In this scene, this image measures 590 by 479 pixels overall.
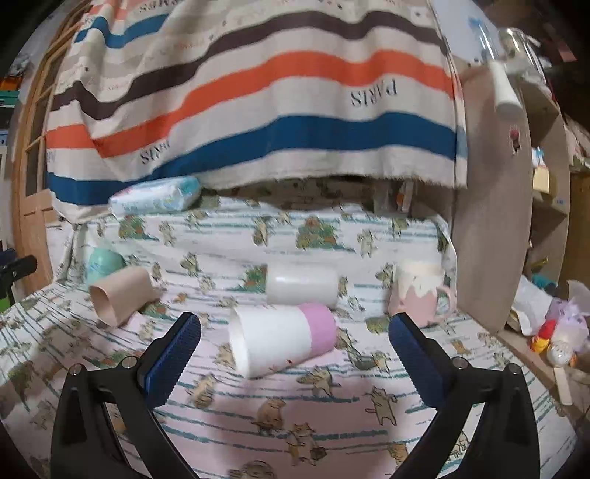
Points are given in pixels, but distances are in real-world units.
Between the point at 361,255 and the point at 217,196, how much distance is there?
34.8 cm

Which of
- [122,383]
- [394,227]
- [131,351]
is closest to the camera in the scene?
[122,383]

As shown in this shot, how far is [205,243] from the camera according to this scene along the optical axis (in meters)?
0.414

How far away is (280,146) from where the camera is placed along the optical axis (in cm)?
35.9

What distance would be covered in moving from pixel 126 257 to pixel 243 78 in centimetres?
46.5

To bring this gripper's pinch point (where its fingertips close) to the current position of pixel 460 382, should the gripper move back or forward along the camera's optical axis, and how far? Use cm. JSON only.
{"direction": "back", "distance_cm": 7.8}

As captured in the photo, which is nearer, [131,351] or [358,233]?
[131,351]

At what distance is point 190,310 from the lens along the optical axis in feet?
1.122

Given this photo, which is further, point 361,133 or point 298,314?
point 361,133

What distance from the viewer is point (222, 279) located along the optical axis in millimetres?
440

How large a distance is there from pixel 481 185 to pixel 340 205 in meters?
0.317

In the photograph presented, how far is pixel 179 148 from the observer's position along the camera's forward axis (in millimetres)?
435

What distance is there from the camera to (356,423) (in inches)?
6.09

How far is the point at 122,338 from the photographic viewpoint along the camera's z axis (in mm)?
237

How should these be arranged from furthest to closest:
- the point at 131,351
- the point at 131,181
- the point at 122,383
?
the point at 131,181 > the point at 131,351 > the point at 122,383

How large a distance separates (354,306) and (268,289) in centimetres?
17.7

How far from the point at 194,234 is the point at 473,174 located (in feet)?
1.862

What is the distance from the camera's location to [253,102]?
14.49 inches

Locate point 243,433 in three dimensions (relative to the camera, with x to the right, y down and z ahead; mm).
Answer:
(-45, 159, 144)

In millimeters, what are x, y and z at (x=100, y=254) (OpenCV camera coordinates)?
(-418, 13, 354)

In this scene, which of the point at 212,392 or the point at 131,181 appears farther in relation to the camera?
the point at 131,181

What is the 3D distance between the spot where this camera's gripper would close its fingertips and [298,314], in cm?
11.0

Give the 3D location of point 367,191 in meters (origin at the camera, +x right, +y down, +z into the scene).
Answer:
(0.188, -0.149, 0.556)

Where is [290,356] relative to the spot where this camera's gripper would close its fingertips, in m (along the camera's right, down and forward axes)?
(-0.006, 0.071, 0.080)

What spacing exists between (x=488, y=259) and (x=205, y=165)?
0.602 m

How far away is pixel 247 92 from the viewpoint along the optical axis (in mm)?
362

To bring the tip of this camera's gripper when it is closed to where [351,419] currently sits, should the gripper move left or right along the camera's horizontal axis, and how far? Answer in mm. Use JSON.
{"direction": "right", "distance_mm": 50}
